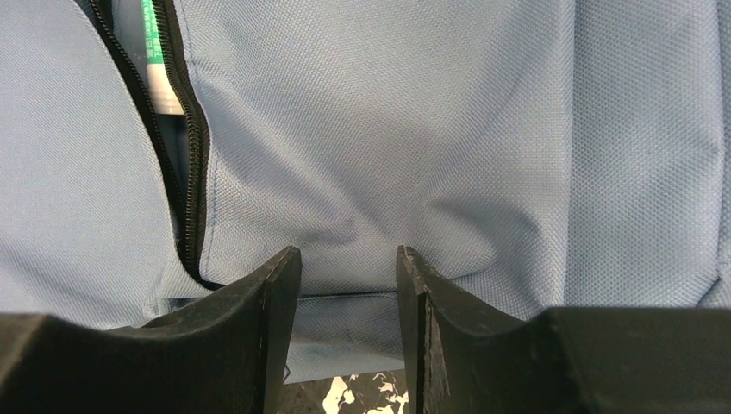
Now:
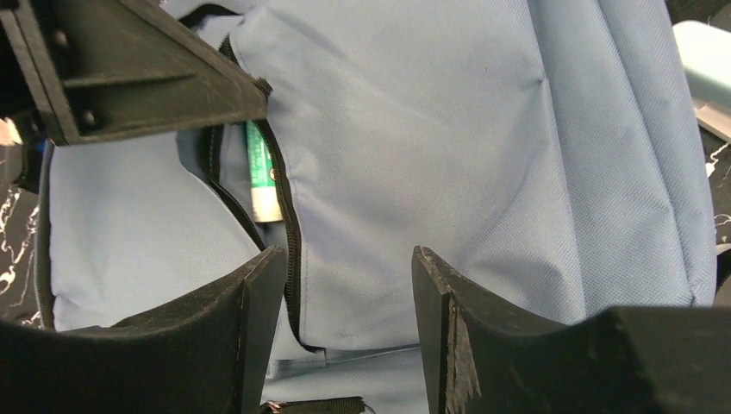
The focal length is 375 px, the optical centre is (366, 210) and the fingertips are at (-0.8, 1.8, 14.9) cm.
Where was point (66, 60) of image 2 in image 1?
out of view
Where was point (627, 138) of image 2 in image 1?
[682, 34]
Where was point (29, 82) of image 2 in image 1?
out of view
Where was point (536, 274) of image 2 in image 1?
[508, 225]
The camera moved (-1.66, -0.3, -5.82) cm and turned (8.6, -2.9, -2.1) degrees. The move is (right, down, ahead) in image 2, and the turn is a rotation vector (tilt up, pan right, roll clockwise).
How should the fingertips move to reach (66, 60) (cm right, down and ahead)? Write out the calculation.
Same point in image 1: out of view, so can't triangulate
Estimated depth ≈ 14.2 cm
Right of the camera ≈ -11.5 cm
Down from the camera ≈ -5.8 cm
From the fingertips = (right, down, depth) - fingertips = (-11.5, -5.8, 14.2) - (-0.8, 1.8, 14.9) = (-10.7, -7.6, -0.7) cm
If I closed now, would that point be between the fingertips? no
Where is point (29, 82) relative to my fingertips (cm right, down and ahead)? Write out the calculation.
Same point in image 1: out of view, so can't triangulate
Estimated depth ≈ 13.4 cm
Right of the camera ≈ -12.2 cm
Down from the camera ≈ -4.7 cm
From the fingertips = (right, down, depth) - fingertips = (-12.2, -4.7, 13.4) - (-0.8, 1.8, 14.9) = (-11.4, -6.5, -1.5) cm
If I closed now, would that point be between the fingertips? no
